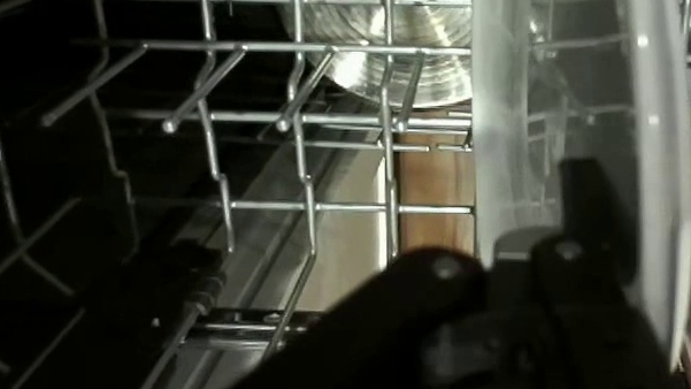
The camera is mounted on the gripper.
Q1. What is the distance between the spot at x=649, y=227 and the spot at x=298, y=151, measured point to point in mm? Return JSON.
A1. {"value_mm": 269}

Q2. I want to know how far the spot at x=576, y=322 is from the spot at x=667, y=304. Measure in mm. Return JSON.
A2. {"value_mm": 40}

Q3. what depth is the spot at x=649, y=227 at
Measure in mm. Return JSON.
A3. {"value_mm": 131}

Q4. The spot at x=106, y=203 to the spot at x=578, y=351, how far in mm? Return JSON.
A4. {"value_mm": 365}

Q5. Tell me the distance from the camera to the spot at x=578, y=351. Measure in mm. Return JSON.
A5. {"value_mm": 95}

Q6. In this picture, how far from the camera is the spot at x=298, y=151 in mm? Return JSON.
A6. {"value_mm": 390}

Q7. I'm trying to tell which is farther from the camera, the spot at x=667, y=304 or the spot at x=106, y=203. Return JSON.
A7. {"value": "spot at x=106, y=203"}

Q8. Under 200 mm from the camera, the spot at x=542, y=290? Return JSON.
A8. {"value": true}

